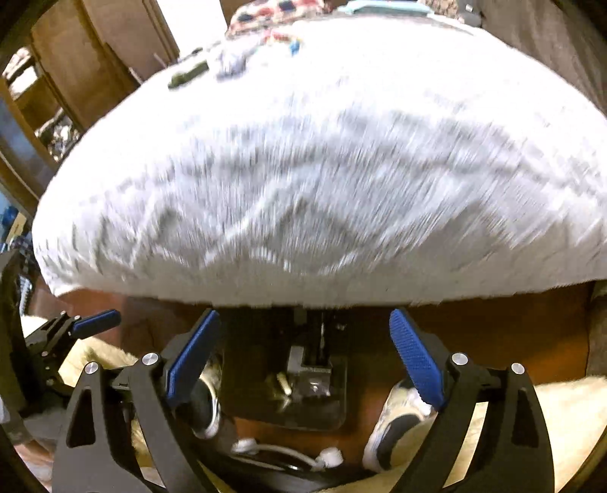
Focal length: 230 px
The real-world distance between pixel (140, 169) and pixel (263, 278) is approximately 15.4 cm.
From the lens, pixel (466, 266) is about 14.0 cm away.
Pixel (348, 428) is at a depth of 40.4 cm.
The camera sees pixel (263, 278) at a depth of 19.2 cm.
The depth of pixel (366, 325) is 50.2 cm.
